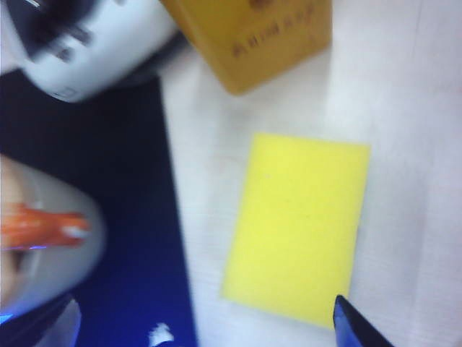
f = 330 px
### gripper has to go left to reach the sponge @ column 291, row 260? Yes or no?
no

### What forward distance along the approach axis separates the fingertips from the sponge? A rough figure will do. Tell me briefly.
Around 65 millimeters forward.

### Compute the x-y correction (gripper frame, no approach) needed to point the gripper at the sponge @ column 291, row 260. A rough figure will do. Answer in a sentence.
Move 38 millimeters right and 51 millimeters down.

